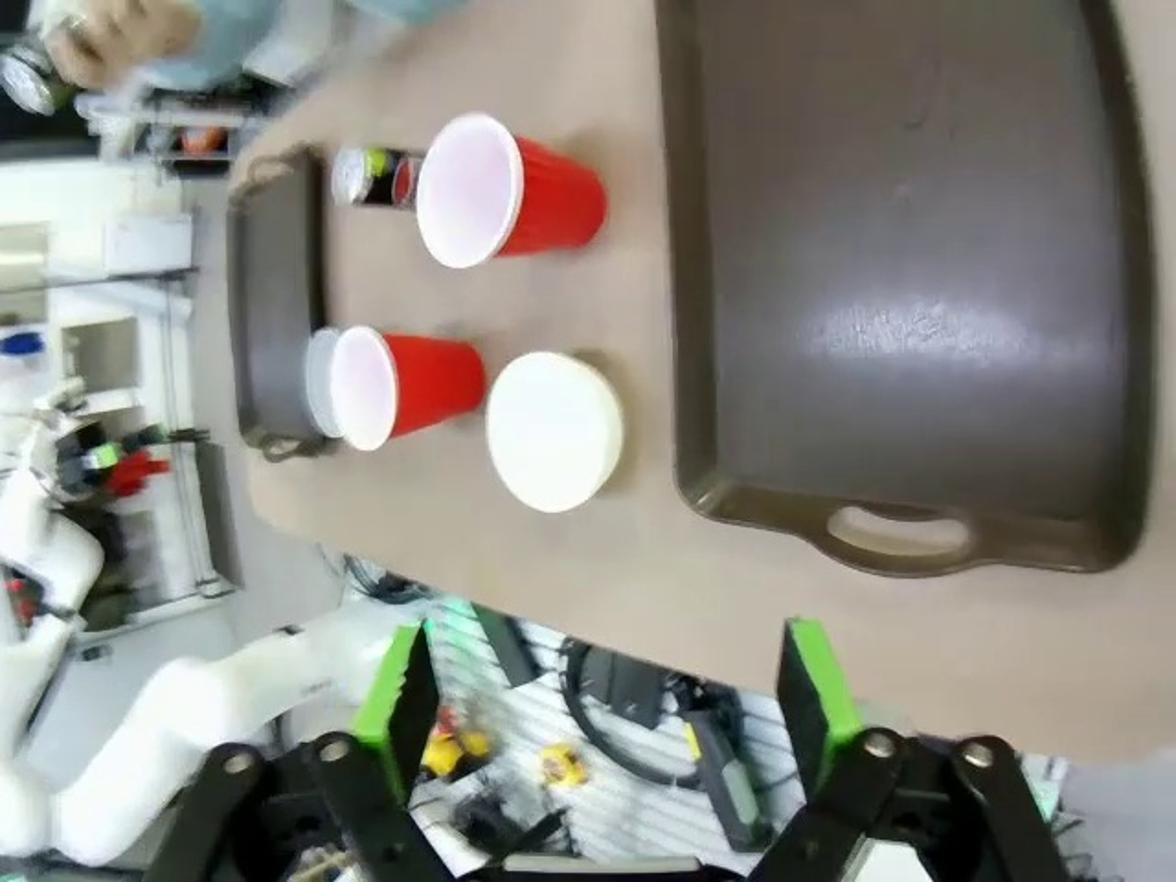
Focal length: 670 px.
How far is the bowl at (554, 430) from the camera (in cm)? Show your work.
Physical span ≈ 11.3 cm
Edges: (554, 351), (554, 511)
Apparent span = 511 - 351 = 160 px
Depth = focal length × physical span / apparent span = 670 × 11.3 / 160 = 47.3 cm
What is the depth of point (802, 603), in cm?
41.6
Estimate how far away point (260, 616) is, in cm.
351.8
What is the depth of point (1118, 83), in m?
0.224
